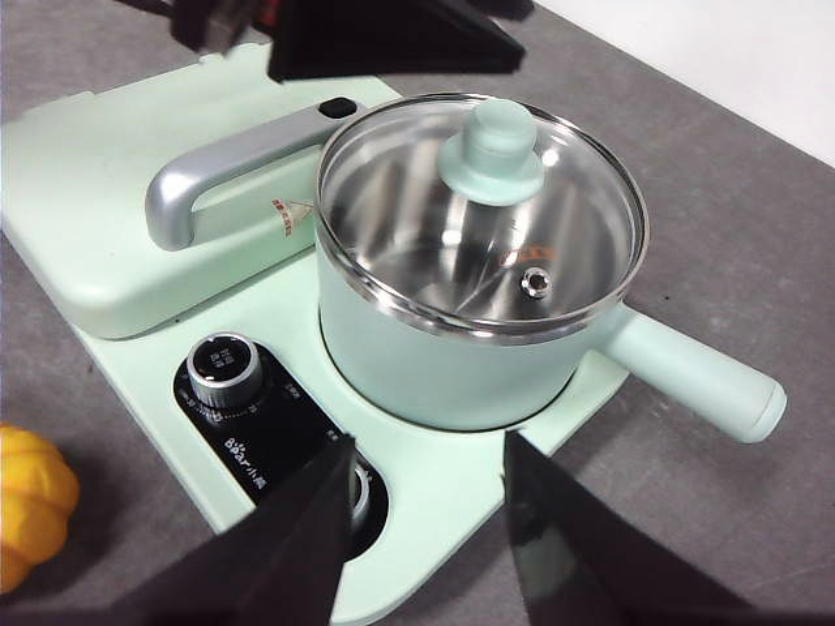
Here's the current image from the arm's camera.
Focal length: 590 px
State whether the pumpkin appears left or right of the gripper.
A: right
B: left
B
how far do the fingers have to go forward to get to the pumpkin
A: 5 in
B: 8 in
A
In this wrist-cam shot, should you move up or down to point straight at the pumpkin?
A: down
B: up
A
